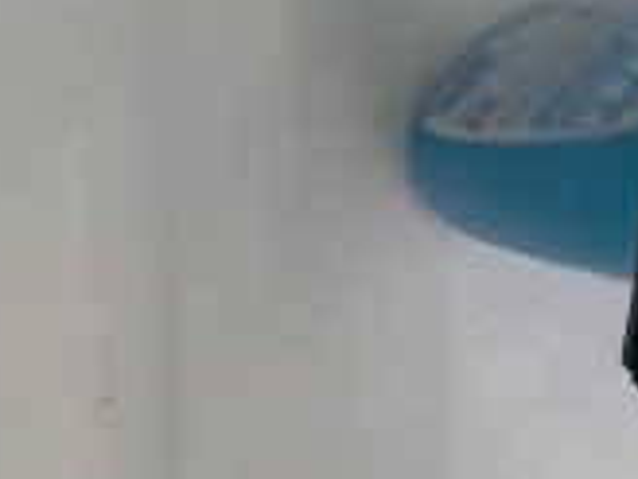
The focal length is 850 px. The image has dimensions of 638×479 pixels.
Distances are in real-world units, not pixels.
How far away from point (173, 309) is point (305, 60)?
0.283 feet

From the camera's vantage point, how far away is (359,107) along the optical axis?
0.265 m

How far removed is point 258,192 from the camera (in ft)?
0.853

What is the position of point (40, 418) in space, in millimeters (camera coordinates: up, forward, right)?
(-54, 251, -84)

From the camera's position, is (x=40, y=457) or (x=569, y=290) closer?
(x=40, y=457)

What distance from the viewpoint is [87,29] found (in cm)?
23.7

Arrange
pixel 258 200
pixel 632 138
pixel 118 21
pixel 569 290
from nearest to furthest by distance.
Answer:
pixel 632 138, pixel 118 21, pixel 258 200, pixel 569 290

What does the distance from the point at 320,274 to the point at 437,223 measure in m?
0.041

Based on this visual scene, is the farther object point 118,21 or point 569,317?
point 569,317

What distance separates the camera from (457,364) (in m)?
0.289

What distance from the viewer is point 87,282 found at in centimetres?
24.9

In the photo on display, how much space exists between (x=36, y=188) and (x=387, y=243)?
0.110 metres

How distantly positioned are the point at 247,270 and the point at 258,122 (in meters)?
0.046

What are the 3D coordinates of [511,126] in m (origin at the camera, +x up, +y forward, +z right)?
(0.029, 0.218, 0.047)

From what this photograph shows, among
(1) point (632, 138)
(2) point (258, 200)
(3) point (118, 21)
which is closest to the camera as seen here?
(1) point (632, 138)

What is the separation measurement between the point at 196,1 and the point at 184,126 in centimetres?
3.7

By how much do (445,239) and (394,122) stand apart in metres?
0.042

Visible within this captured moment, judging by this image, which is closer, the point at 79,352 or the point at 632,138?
the point at 632,138

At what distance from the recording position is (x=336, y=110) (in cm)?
26.3

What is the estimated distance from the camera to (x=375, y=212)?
27.2 cm

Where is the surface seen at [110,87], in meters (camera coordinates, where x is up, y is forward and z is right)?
(0.045, 0.242, -0.062)

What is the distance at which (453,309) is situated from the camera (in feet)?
0.936

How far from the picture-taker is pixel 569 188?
0.199 metres
